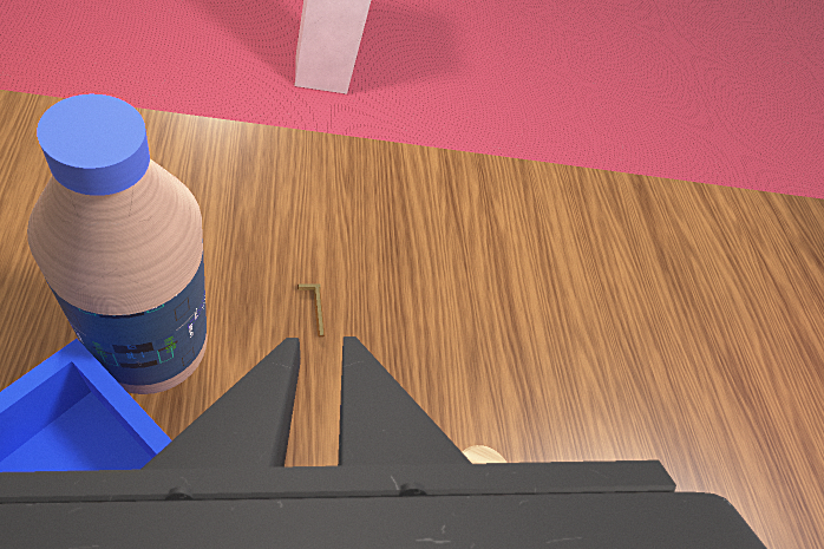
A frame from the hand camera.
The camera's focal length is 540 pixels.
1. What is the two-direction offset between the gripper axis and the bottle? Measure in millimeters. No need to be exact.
Approximately 71 millimeters to the left and 7 millimeters up.
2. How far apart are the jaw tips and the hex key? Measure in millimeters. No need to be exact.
Distance is 195 millimeters.
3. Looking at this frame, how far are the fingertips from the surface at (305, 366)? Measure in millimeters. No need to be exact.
Around 183 millimeters to the surface at (305, 366).
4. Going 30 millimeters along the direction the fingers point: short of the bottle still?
Yes.
